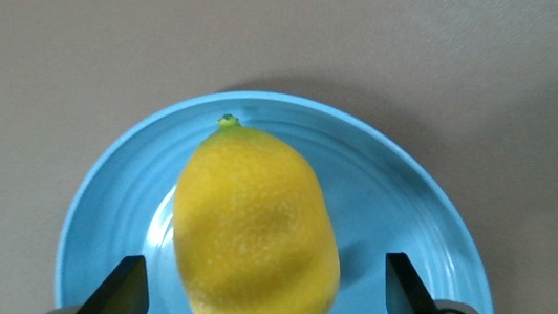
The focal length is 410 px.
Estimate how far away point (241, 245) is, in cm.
13.0
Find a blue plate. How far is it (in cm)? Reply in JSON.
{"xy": [104, 215], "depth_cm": 19.3}
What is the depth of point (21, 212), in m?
0.226
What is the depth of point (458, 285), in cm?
16.3
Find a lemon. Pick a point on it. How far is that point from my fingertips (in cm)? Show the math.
Where the fingertips would meet: at (267, 259), depth ≈ 16.4 cm
Lemon: at (256, 237), depth ≈ 13.0 cm
Forward = object depth - fingertip depth = 13.0 - 16.4 = -3.4 cm
Right of the fingertips ≈ -0.1 cm
Down from the fingertips ≈ -1.9 cm
Straight-line distance = sqrt(forward^2 + right^2 + down^2) = sqrt((-3.4)^2 + (-0.1)^2 + (-1.9)^2) = 3.9 cm
